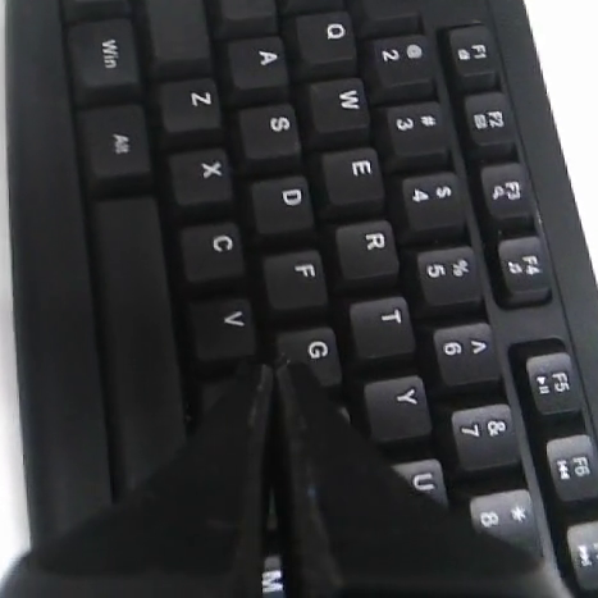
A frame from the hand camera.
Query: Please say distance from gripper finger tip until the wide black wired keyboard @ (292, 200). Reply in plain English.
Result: My estimate: 0.06 m.
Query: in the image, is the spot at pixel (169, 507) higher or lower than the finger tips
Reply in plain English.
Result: In the image, the spot at pixel (169, 507) appears lower than the finger tips.
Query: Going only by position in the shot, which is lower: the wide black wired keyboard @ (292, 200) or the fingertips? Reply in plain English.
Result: The fingertips are lower in the shot.
